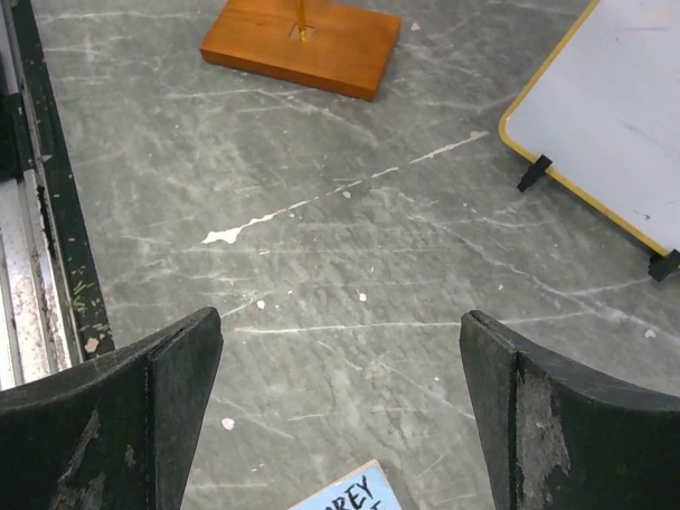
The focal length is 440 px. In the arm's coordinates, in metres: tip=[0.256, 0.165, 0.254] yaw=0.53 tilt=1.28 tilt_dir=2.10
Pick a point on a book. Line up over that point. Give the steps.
Book: pixel (360, 506)
Where the gripper would land: (351, 397)
Offset right in the image ~ 0.008 m
Offset up in the image ~ -0.080 m
Image right, in the arm's axes = (cos(yaw), sin(yaw)) = (cos(0.53), sin(0.53)) = (0.863, 0.506)
Image up, in the arm's axes = (-sin(yaw), cos(yaw)) = (-0.506, 0.863)
Move = offset right * image right + offset up * image up = 0.008 * (0.863, 0.506) + (-0.080) * (-0.506, 0.863) = (0.047, -0.065) m
Goal = tip + move = (0.256, 0.165) + (0.047, -0.065) = (0.303, 0.100) m
Length of the move = sqrt(0.047**2 + (-0.065)**2) = 0.080 m
Lined up before moving (within 0.02 m)? 0.080 >= 0.02, so no
